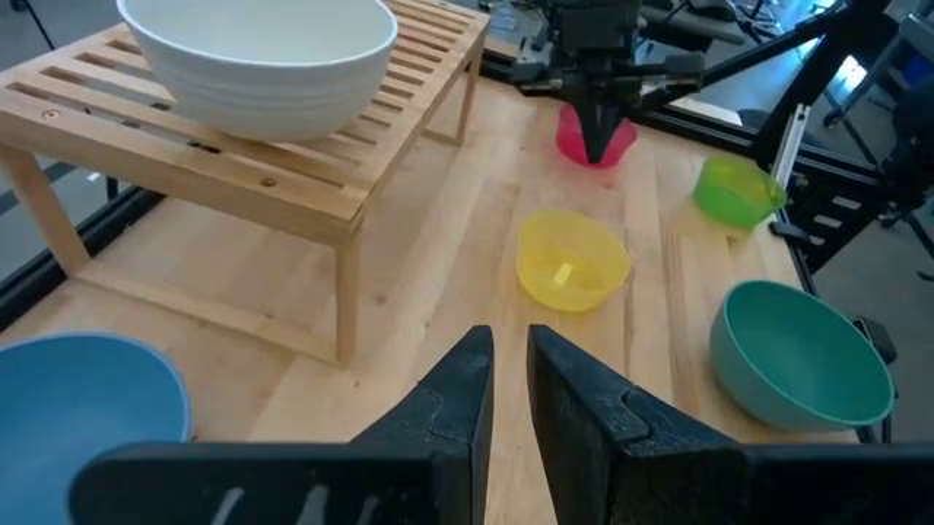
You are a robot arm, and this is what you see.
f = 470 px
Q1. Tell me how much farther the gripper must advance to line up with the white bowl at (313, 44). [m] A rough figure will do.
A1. 0.27 m

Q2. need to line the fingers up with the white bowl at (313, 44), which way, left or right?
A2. left

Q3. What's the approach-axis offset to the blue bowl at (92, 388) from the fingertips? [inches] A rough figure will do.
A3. 6 in

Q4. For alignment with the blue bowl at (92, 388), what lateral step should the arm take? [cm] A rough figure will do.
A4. left 26 cm

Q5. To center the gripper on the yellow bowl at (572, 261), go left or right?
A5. right

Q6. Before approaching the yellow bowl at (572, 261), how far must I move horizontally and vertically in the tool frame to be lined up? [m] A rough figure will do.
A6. right 0.10 m and down 0.12 m

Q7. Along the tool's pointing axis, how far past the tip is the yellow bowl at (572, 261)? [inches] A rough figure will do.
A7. 16 in

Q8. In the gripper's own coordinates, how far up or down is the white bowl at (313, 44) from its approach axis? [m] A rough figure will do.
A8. up 0.09 m

